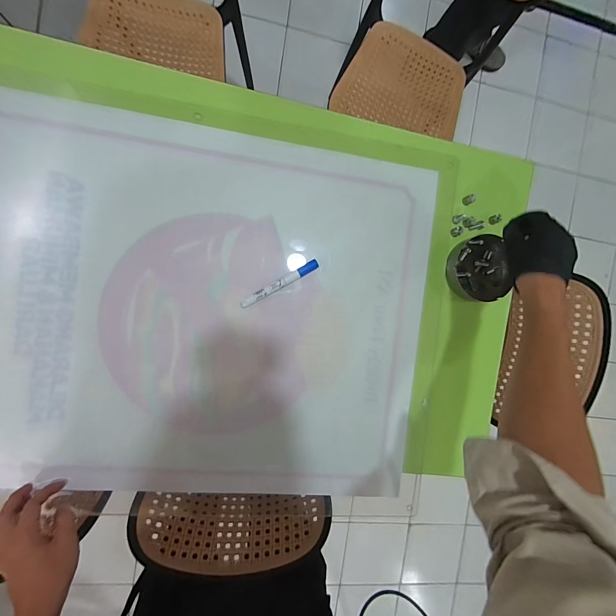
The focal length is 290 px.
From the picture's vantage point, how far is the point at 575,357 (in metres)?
0.616

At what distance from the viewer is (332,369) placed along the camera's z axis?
499 millimetres

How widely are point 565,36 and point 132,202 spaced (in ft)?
6.524

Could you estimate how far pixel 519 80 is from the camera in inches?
53.61

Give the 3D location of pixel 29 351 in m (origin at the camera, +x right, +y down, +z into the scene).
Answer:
(-0.417, 0.065, 0.426)

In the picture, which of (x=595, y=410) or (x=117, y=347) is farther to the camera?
(x=595, y=410)

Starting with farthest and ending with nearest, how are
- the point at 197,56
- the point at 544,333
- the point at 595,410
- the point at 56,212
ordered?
the point at 595,410 > the point at 197,56 > the point at 56,212 > the point at 544,333

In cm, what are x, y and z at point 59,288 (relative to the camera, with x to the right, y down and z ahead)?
(-37.6, -2.9, 43.2)

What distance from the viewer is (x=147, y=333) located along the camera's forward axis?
1.475 ft

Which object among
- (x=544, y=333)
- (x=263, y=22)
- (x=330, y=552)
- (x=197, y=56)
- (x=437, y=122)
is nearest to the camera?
(x=544, y=333)

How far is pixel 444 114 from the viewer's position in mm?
855

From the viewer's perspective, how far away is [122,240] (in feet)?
1.443

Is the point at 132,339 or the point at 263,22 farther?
the point at 263,22

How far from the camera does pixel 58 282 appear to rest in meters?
0.431

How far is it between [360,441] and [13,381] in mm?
553

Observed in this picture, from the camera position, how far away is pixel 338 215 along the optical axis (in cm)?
49.2

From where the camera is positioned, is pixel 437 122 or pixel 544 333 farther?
pixel 437 122

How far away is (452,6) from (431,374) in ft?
4.076

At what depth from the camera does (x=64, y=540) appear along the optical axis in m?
0.371

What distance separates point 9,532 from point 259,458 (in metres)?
0.325

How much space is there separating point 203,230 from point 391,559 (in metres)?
1.588

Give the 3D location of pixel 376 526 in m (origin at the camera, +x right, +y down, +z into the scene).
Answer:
(0.311, 0.994, 1.300)

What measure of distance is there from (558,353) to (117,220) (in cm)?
61.5
